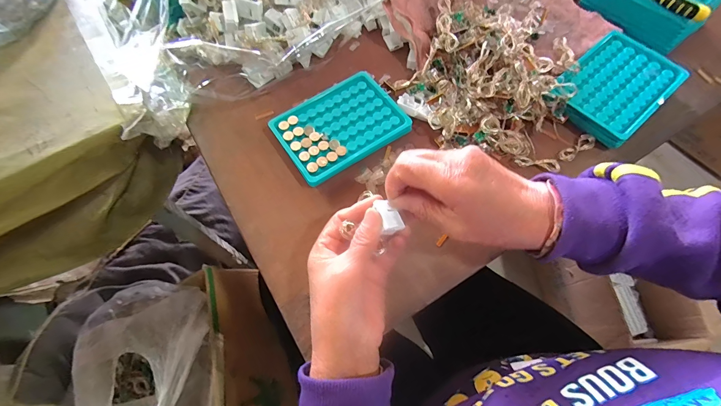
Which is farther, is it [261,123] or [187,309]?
[187,309]

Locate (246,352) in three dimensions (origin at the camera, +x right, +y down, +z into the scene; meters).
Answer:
(-0.180, 0.236, 0.528)

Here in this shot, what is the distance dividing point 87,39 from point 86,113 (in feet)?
0.397

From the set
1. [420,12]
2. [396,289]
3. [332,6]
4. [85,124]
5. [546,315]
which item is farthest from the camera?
[546,315]

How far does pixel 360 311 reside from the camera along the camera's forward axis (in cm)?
25.2

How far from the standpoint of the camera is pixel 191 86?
414 millimetres

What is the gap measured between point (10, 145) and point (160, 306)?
0.813 feet

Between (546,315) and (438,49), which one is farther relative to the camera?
(546,315)

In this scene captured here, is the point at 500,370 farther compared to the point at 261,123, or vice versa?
the point at 261,123

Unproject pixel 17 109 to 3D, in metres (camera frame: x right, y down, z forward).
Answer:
(-0.383, -0.104, 0.373)

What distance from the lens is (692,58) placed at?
422 mm

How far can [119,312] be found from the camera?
0.584 m

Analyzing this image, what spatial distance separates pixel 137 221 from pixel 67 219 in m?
0.084

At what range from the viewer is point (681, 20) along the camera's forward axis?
387mm

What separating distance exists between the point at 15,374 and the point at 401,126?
0.751 m

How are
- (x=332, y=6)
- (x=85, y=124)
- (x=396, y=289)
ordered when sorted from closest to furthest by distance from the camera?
(x=396, y=289) < (x=85, y=124) < (x=332, y=6)

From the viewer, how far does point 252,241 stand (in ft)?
1.085

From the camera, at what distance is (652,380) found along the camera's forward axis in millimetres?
215

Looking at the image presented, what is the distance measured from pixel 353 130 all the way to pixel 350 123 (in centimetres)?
1.1

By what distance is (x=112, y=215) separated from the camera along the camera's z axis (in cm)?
44.5

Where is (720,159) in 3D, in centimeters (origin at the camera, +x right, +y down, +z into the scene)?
(116.2, -14.1, 108.0)

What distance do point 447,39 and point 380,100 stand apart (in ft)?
0.322

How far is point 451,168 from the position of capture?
226 millimetres
